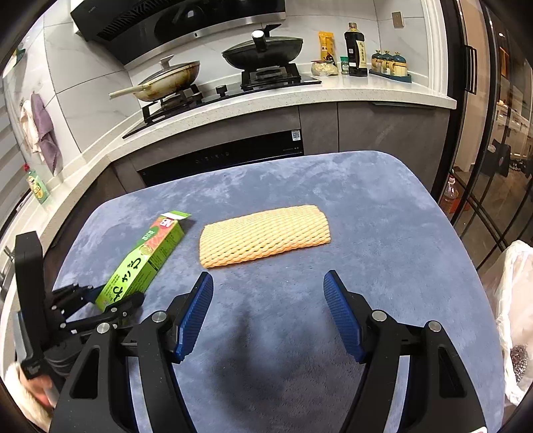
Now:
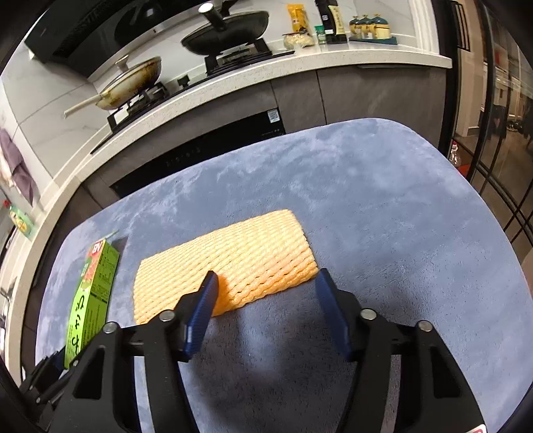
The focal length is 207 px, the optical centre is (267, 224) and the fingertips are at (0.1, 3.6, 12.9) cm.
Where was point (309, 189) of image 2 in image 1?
[326, 194]
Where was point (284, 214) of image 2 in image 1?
[313, 207]
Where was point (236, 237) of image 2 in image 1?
[283, 216]
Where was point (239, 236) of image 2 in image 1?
[285, 216]
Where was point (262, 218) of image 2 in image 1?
[299, 208]
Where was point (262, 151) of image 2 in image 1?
[293, 164]
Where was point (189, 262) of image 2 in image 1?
[250, 225]
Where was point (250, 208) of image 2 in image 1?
[287, 200]
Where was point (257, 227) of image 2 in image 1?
[296, 212]
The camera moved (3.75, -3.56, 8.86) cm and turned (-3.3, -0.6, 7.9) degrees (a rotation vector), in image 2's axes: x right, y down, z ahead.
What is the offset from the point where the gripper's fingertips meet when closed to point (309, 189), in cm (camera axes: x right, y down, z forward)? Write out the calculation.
Same point in image 1: (326, 194)
Lens distortion: too large to triangulate
Estimated depth ≈ 17.0 cm
Right of the camera = (x − centre x) × depth / focal length = (309 − 267) × 17.0 / 207 = 3.4 cm
Down from the camera = (y − centre y) × depth / focal length = (189 − 224) × 17.0 / 207 = -2.9 cm
From the fingertips = (right, down, depth) − fingertips = (3.4, -2.9, 17.0) − (0.1, 3.6, 12.9) = (3.3, -6.5, 4.1) cm
Between the fingers? no
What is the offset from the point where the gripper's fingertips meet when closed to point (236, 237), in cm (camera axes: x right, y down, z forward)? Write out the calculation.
Same point in image 1: (283, 216)
Lens distortion: small
With the camera's turn undone = (283, 216) rotated by (3.3, 0.6, -7.9) degrees = (283, 202)
Disparity in x = 283 − 236 = 47 px
Pixels from centre = 283 − 267 = 16 px
Depth = (focal length × move right − pixels from centre × move ahead) / disparity = (207 × 3.75 − 16 × 8.86) / 47 = (776.25 − 141.76) / 47 = 634.49 / 47 = 13.5 cm
Right of the camera = (x − centre x) × depth / focal length = (236 − 267) × 13.5 / 207 = -2.0 cm
Down from the camera = (y − centre y) × depth / focal length = (237 − 224) × 13.5 / 207 = 0.8 cm
From the fingertips = (right, down, depth) − fingertips = (-2.0, 0.8, 13.5) − (0.1, 3.6, 12.9) = (-2.1, -2.8, 0.6) cm
Between the fingers? no
